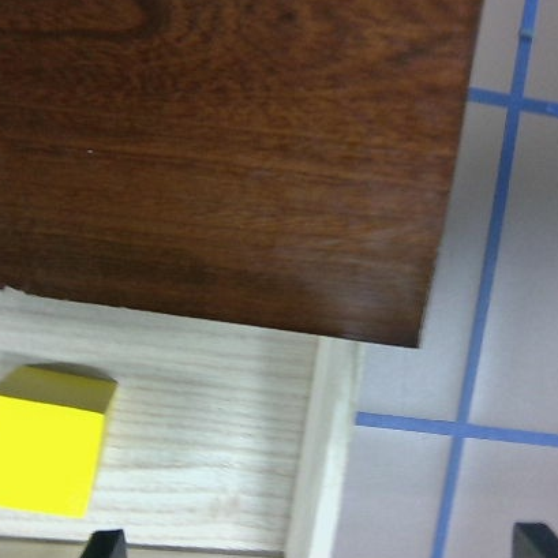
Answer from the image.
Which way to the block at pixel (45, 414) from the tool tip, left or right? left
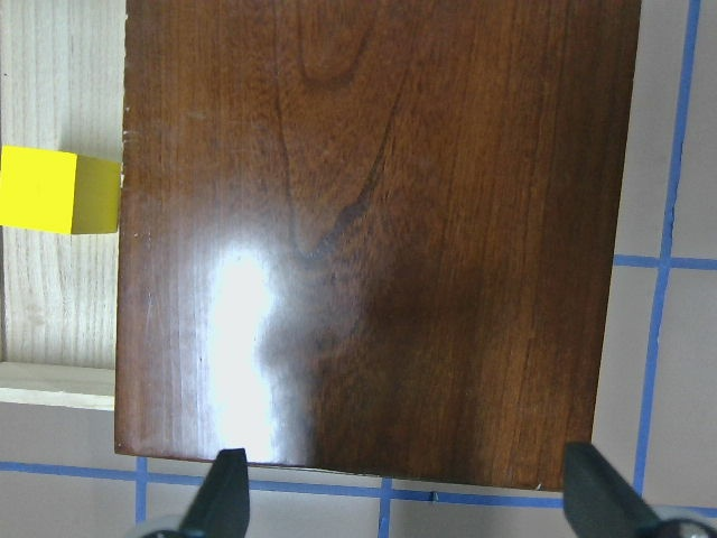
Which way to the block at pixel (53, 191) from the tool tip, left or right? left
